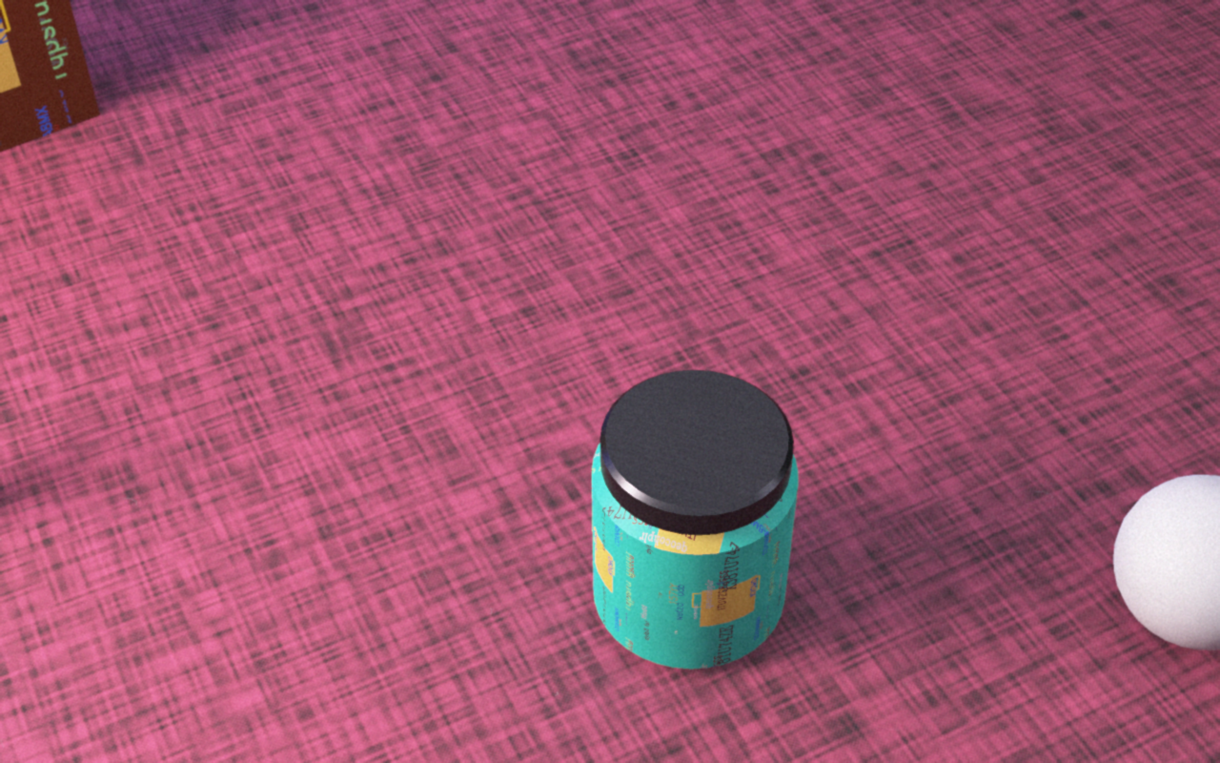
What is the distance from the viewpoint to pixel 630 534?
2.080ft

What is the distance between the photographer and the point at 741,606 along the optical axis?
658 millimetres

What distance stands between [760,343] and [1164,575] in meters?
0.222

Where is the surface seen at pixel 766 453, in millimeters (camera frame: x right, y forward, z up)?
(56, 634, -26)

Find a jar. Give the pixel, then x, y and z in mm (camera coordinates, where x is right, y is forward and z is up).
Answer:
(693, 518), at (29, 618, -48)

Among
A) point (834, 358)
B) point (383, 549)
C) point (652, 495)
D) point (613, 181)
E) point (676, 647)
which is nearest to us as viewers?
point (652, 495)

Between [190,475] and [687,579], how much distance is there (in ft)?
0.781

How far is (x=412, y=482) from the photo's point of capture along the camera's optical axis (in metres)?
0.752

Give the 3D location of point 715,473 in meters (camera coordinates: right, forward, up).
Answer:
(0.037, 0.628, -0.032)

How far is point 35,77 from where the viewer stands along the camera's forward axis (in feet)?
2.901

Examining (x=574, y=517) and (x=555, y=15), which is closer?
(x=574, y=517)

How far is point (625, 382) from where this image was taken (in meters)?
0.791

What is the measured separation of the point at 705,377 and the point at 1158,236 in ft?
1.015

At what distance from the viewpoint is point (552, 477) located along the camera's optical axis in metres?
0.753

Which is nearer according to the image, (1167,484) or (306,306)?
(1167,484)

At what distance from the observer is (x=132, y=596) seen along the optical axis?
2.334 feet

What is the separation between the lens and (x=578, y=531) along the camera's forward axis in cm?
73.3

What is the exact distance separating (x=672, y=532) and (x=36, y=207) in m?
0.412
